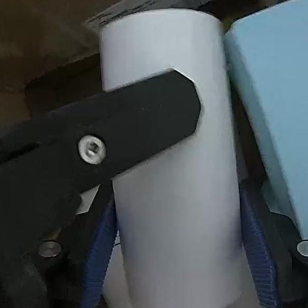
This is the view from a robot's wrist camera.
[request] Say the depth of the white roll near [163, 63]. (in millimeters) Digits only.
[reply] 92
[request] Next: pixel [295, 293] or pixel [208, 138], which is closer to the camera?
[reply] pixel [295, 293]
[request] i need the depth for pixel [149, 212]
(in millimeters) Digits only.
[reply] 98
